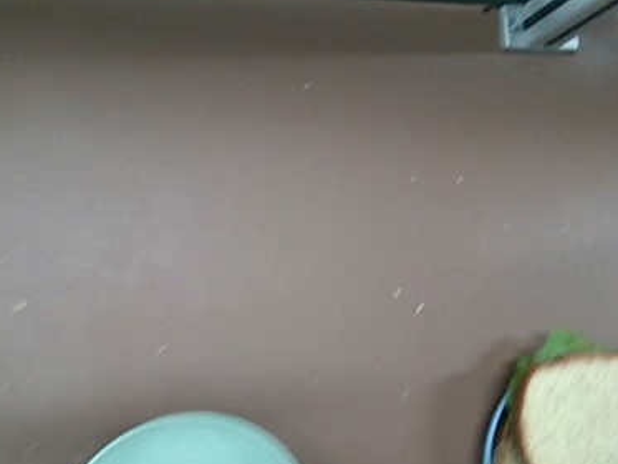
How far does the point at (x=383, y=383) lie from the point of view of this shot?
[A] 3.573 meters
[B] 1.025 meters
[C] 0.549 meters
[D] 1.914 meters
C
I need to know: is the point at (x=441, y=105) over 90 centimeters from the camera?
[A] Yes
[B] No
B
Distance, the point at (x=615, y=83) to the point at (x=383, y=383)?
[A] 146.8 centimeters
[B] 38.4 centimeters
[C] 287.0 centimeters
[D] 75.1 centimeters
B
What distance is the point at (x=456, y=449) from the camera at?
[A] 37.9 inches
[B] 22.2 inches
B
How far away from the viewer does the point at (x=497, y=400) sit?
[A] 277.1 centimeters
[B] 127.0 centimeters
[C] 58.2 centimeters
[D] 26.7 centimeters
C
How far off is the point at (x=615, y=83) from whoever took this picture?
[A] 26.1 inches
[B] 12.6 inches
A
